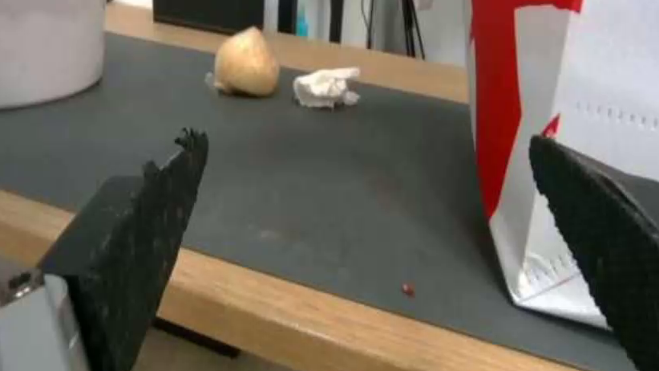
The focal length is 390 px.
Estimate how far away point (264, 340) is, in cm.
21.6
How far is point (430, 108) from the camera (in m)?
0.53
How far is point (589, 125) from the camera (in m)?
0.20
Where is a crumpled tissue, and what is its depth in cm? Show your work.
Position in the image: (325, 85)
Endpoints: (293, 87), (349, 87)
Apparent size = 349 - 293 = 56 px
Actual size ≈ 6.9 cm
Distance from the camera = focal length × actual size / apparent size = 390 × 6.9 / 56 = 48.1 cm
